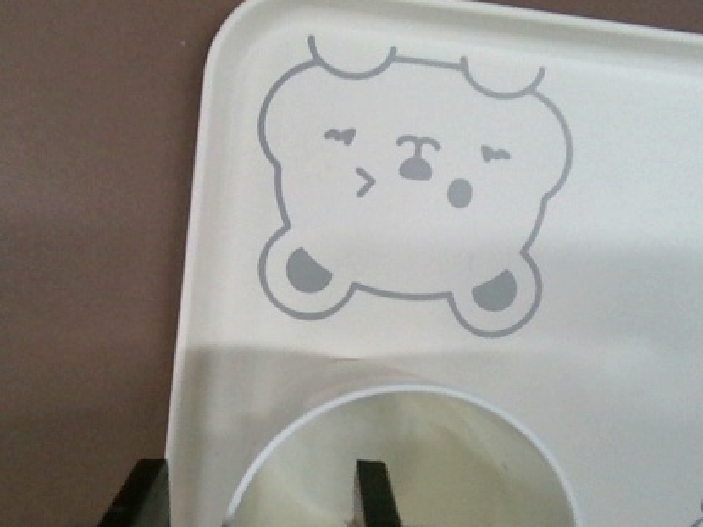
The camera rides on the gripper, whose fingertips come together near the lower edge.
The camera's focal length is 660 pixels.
| tool-frame up/down offset to the tray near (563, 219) | Up by 7.4 cm. |
| gripper approach offset of the tray | 6.1 cm. |
| the tray side relative to gripper (left/right) | Right. |
